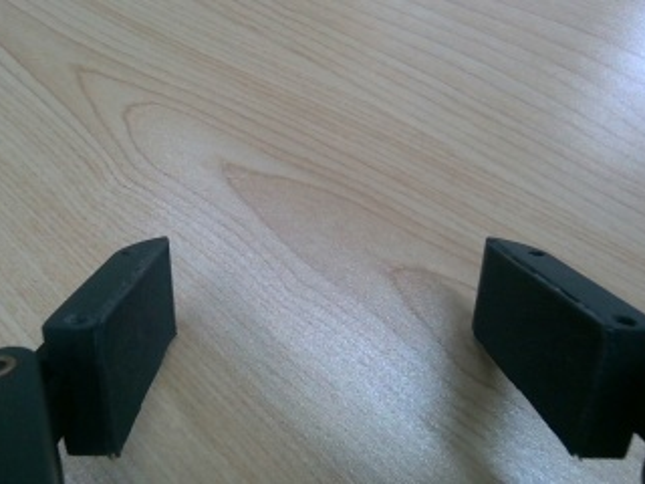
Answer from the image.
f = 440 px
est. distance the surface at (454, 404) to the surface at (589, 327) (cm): 4
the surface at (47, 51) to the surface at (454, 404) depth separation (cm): 5
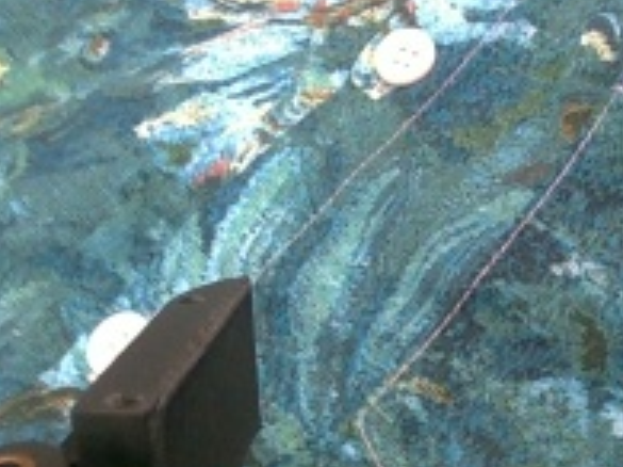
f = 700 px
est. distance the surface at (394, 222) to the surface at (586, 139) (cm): 4
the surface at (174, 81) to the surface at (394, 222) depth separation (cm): 4
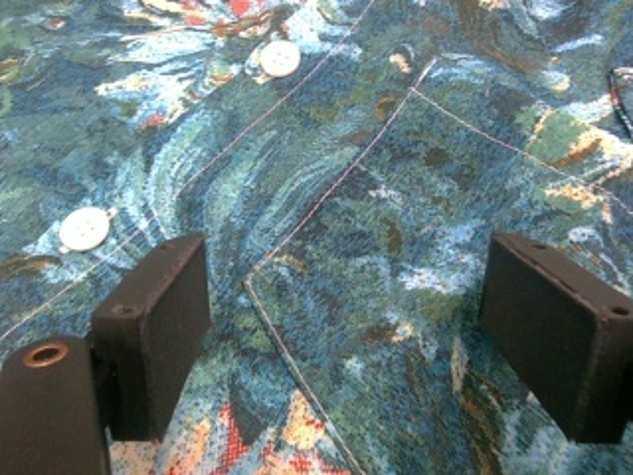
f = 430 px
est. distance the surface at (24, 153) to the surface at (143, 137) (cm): 3
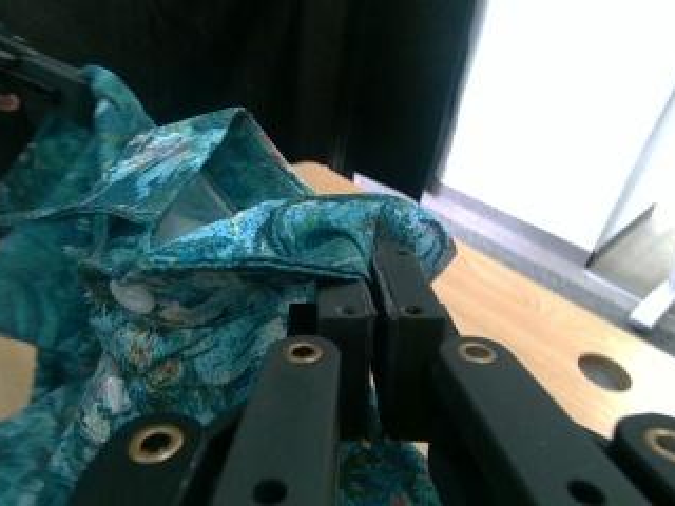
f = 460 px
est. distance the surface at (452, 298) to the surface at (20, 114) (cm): 108
